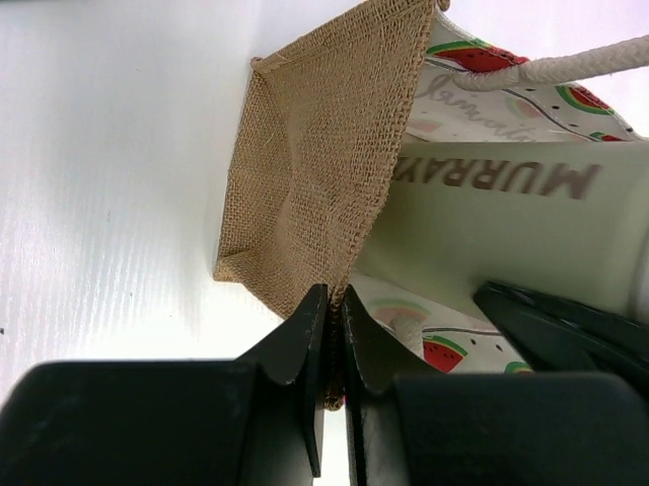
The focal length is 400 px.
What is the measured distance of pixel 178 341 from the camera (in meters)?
0.244

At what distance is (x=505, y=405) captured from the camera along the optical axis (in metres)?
0.032

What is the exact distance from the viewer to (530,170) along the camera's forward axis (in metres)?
0.120

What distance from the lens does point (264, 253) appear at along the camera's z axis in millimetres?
219

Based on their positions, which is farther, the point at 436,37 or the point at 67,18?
the point at 67,18

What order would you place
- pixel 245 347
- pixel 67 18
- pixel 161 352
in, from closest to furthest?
pixel 67 18
pixel 161 352
pixel 245 347

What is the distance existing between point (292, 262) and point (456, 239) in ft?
0.244

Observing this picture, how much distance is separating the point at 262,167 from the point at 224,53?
75 mm

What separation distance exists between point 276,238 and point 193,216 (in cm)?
6.8

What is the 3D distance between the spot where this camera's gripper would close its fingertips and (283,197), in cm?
7.8

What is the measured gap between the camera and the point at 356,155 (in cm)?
13.8

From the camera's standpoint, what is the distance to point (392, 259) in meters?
0.163

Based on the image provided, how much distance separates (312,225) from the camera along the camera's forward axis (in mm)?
161

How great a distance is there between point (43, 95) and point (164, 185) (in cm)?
7.1

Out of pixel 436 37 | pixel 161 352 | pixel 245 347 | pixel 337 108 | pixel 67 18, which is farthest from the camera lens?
pixel 245 347

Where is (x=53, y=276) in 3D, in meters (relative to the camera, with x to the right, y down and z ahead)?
(-0.146, 0.018, 0.207)

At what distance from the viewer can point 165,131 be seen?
0.227 meters

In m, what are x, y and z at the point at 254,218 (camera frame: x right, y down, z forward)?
(-0.045, -0.015, 0.234)

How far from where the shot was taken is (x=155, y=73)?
0.221 metres

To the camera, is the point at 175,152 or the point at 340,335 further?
the point at 175,152

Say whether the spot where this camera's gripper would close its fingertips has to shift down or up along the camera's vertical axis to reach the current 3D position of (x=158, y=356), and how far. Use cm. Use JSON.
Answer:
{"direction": "down", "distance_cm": 5.0}

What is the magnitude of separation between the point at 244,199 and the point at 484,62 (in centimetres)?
14.8

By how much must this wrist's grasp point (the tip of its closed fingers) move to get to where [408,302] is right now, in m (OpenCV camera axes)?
(0.037, 0.010, 0.045)

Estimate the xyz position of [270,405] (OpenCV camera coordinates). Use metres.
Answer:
(-0.006, 0.017, 0.042)

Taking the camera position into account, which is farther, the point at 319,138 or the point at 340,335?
the point at 319,138

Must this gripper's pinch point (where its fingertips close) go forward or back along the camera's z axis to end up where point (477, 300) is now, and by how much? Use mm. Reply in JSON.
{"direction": "back", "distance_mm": 23}

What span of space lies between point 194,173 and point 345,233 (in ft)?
0.457
